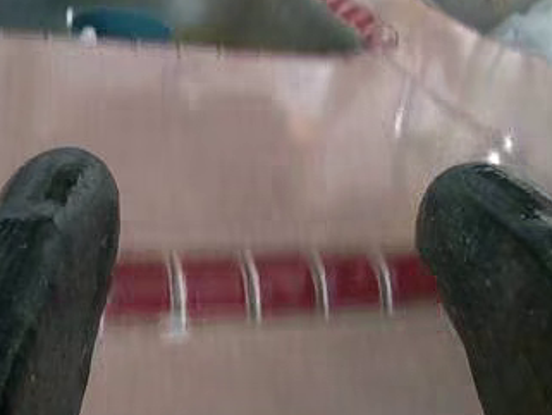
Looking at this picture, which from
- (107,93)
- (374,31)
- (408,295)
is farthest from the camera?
(374,31)

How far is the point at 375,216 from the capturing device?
8.72 inches

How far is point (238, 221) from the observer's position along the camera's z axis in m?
0.202

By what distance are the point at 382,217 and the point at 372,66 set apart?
14.6 centimetres

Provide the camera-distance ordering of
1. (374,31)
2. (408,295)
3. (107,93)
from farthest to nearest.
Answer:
(374,31), (107,93), (408,295)

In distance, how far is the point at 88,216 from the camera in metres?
0.088

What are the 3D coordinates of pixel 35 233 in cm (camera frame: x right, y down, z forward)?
(-2.6, 0.3, 7.4)

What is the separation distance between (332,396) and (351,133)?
0.343ft

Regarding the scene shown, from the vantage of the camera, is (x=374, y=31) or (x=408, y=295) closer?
(x=408, y=295)

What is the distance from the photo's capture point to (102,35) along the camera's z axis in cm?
51.9

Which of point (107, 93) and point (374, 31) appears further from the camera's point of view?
point (374, 31)

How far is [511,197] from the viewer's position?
0.092 metres

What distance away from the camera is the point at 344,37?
1.449ft

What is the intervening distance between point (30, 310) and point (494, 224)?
0.183 ft

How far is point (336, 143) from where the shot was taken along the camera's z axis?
0.260m

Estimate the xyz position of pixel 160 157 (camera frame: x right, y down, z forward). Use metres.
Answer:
(-0.037, -0.016, 0.221)

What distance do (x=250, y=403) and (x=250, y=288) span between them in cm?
3.7

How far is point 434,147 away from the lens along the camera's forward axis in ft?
0.913

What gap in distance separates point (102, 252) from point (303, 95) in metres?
0.206

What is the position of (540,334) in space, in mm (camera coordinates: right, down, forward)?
(27, 13, 76)

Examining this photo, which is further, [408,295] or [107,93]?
[107,93]

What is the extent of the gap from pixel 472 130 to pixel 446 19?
19.1 centimetres

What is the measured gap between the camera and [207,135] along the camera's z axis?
24.1cm
